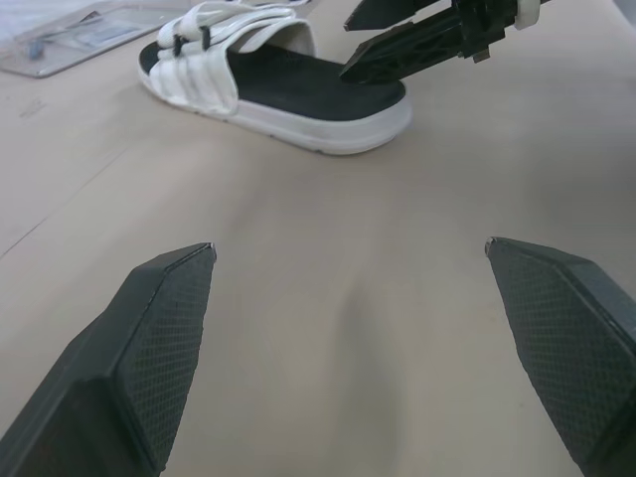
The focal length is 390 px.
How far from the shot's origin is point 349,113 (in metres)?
0.25

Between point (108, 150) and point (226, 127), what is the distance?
0.09 meters

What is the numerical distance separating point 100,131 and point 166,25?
10.1cm

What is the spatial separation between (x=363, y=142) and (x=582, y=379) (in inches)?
7.93

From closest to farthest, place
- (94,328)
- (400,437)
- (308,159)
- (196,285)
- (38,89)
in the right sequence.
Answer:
(94,328) → (196,285) → (400,437) → (308,159) → (38,89)

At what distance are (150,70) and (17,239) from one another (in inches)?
7.09

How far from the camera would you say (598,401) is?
0.204 ft

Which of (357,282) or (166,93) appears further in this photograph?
(166,93)

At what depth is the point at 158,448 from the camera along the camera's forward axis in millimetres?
66

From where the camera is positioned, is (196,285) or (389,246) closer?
(196,285)

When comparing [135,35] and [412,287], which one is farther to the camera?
[135,35]

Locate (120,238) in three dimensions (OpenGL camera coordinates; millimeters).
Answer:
(-109, -1, -213)

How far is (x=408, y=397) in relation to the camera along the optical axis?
13.4 cm

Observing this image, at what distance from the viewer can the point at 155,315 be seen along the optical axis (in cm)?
6.6

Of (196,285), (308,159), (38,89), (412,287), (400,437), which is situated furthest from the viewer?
(38,89)

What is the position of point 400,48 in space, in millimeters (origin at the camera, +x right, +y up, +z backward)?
(45, 106, -219)

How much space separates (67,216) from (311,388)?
0.19 m

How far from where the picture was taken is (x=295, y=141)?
0.27 metres

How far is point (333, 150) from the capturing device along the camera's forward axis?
9.94 inches

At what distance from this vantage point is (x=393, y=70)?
0.23 meters

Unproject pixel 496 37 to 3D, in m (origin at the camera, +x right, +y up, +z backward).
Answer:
(0.093, 0.105, -0.207)

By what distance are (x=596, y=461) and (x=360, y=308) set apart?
0.10m

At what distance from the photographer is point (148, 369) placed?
0.206 ft
